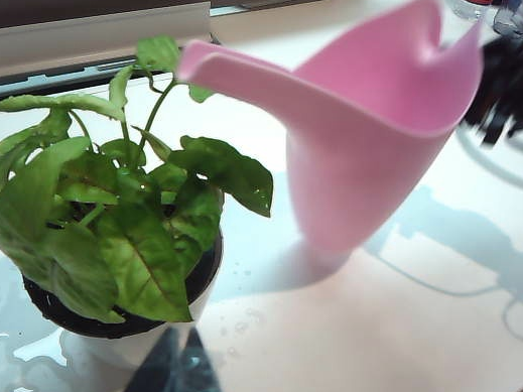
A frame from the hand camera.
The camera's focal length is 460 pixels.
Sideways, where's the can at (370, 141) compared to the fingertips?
Around 10.7 cm to the right.

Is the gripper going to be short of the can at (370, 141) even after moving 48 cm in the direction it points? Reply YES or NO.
NO

